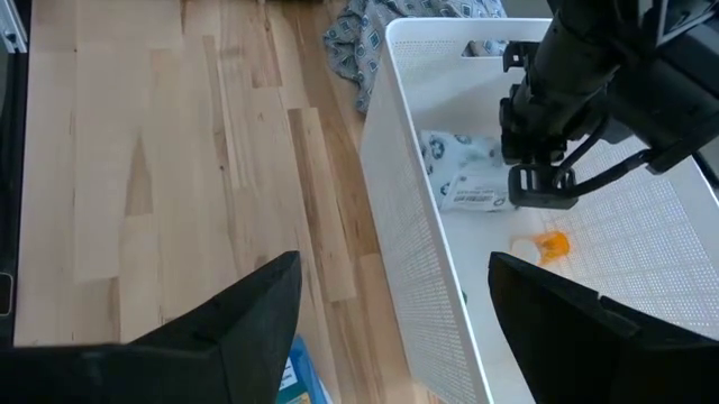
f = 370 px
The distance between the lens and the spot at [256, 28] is 56.8 centimetres.
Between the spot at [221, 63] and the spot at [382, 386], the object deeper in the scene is the spot at [221, 63].
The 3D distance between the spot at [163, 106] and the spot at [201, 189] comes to 13.4 centimetres.
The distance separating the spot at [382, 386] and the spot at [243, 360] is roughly 41.2 centimetres.
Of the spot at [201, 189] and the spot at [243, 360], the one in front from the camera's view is the spot at [243, 360].
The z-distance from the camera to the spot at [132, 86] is 49.1 centimetres.
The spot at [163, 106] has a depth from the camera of 49.1 centimetres.
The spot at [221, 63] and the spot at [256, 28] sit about 8.7 centimetres from each other.
